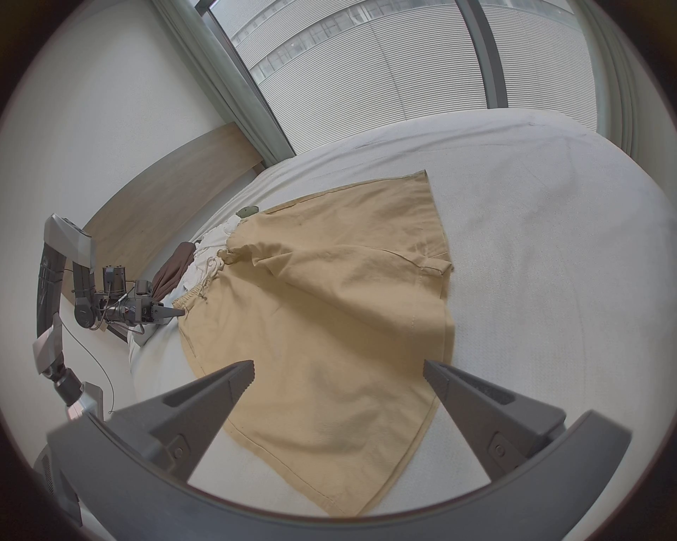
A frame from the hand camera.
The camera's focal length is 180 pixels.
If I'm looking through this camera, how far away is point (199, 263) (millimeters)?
About 405 millimeters

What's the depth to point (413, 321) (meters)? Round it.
About 0.11 meters

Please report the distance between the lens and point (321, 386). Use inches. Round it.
About 5 inches

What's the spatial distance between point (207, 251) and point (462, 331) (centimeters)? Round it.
About 55 centimeters

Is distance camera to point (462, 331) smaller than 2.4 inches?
No

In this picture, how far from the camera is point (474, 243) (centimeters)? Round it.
About 16 centimeters

